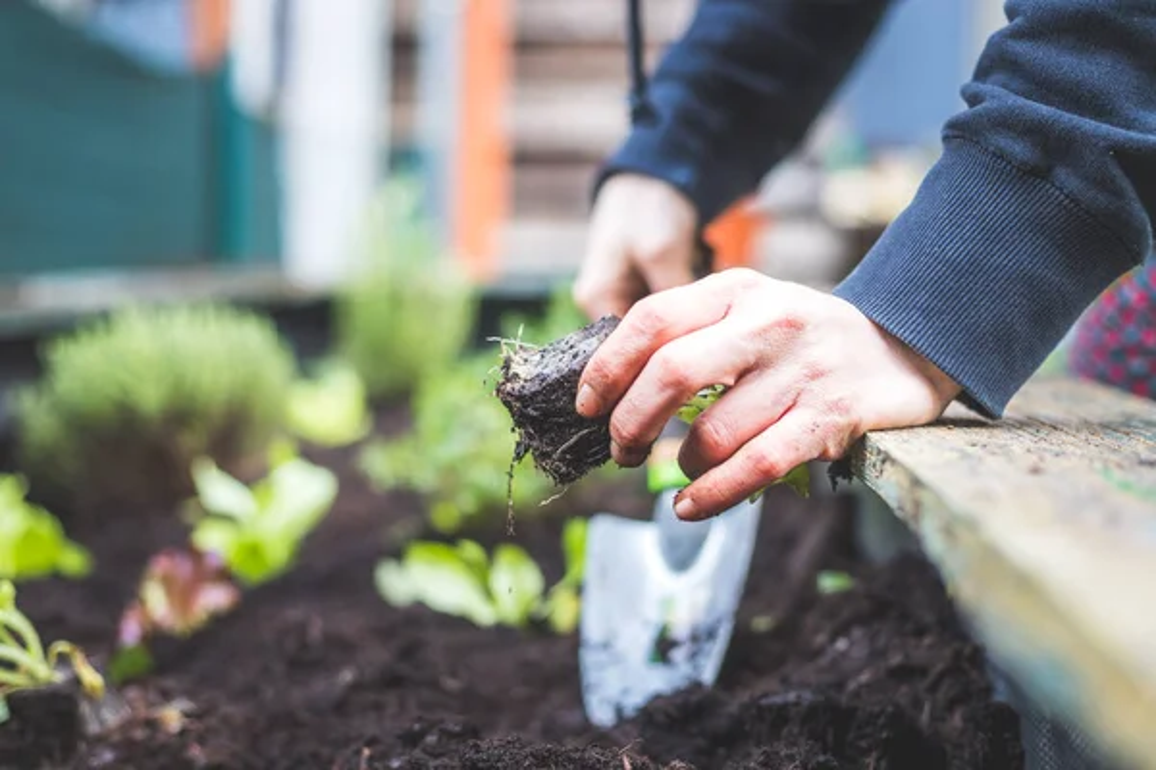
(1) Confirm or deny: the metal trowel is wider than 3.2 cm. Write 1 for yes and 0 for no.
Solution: 1
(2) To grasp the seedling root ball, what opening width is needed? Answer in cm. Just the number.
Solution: 5.5
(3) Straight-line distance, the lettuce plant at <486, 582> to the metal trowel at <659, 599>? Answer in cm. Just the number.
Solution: 19.3
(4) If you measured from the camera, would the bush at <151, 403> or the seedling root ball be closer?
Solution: seedling root ball
